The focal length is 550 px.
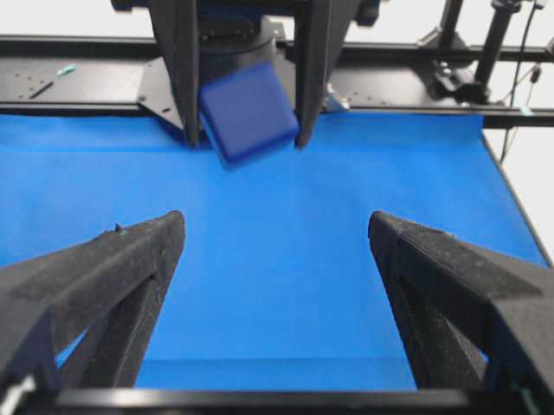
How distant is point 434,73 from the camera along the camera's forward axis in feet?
2.527

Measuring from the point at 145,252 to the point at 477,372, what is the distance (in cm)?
8.1

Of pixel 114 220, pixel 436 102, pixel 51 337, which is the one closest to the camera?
pixel 51 337

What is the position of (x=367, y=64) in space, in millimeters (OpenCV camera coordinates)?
(141, -197, 778)

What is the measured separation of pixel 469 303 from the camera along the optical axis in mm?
96

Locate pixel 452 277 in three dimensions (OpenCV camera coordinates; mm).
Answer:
(35, 14, 104)

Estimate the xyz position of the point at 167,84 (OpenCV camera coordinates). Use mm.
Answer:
(-121, -145, 667)

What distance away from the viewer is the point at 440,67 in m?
0.778

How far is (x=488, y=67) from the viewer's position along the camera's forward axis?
732 mm

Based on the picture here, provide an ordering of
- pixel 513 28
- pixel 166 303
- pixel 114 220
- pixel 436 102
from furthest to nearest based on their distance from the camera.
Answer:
1. pixel 513 28
2. pixel 436 102
3. pixel 114 220
4. pixel 166 303

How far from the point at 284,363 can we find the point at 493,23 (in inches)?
20.35

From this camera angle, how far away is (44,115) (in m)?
0.642

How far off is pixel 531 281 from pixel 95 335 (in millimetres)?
97

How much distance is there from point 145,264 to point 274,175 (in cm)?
46.3

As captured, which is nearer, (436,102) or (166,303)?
(166,303)

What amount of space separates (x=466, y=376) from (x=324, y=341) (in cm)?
33.6

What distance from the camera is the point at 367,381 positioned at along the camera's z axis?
425 mm

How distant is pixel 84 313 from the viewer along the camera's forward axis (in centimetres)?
10.1

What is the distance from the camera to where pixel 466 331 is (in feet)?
0.322

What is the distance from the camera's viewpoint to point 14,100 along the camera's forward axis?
0.647 metres

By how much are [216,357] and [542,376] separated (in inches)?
14.75

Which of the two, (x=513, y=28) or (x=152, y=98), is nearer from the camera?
(x=152, y=98)

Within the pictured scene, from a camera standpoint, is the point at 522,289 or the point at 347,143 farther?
the point at 347,143
